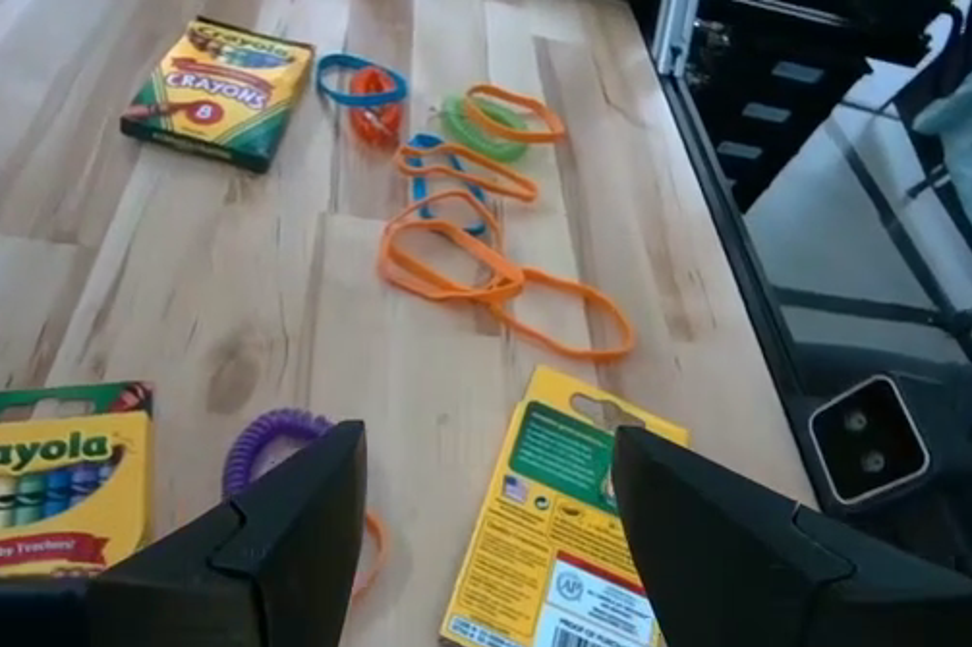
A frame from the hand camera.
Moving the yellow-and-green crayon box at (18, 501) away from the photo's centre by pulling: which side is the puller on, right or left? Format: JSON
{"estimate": "left"}
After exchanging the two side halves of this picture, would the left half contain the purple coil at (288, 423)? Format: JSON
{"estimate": "no"}
